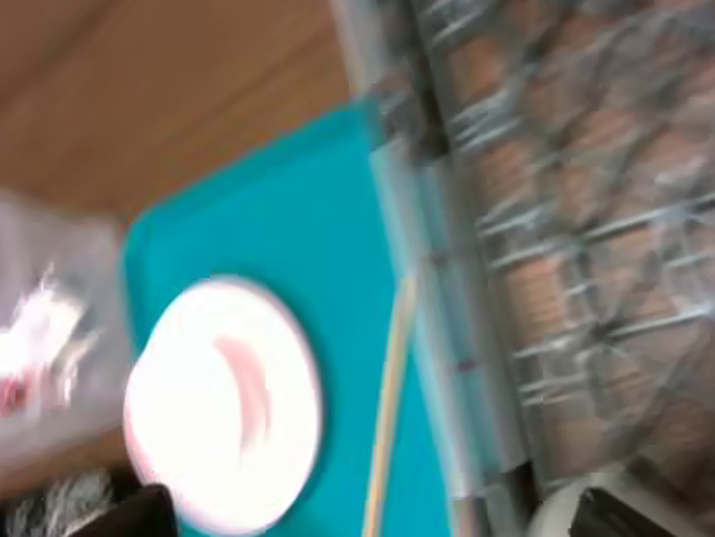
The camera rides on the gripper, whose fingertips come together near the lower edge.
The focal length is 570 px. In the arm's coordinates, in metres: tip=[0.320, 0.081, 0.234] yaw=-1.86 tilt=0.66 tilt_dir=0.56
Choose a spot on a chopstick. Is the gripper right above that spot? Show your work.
Chopstick: pixel (386, 417)
Going straight down, the gripper lands at: (599, 373)
Offset right in the picture: about -0.132 m
Offset up in the picture: about -0.037 m
Picture right, in the arm's axes = (cos(yaw), sin(yaw)) = (cos(-1.86), sin(-1.86)) = (-0.285, -0.958)
Picture up, in the arm's axes = (-sin(yaw), cos(yaw)) = (0.958, -0.285)
Move = offset right * picture right + offset up * picture up = -0.132 * (-0.285, -0.958) + (-0.037) * (0.958, -0.285) = (0.002, 0.137) m
Goal = tip + move = (0.320, 0.081) + (0.002, 0.137) = (0.322, 0.218) m
Length of the move = sqrt(0.002^2 + 0.137^2) = 0.137 m
Lined up (within 0.02 m)? 0.137 >= 0.02, so no
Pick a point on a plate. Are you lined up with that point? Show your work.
Plate: pixel (224, 404)
Going straight down, the gripper lands at: (599, 373)
Offset right in the picture: about -0.236 m
Offset up in the picture: about -0.033 m
Picture right, in the arm's axes = (cos(yaw), sin(yaw)) = (cos(-1.86), sin(-1.86)) = (-0.285, -0.958)
Picture up, in the arm's axes = (-sin(yaw), cos(yaw)) = (0.958, -0.285)
Move = offset right * picture right + offset up * picture up = -0.236 * (-0.285, -0.958) + (-0.033) * (0.958, -0.285) = (0.036, 0.235) m
Goal = tip + move = (0.320, 0.081) + (0.036, 0.235) = (0.356, 0.316) m
Length of the move = sqrt(0.036^2 + 0.235^2) = 0.238 m
Lined up (within 0.02 m)? 0.238 >= 0.02, so no
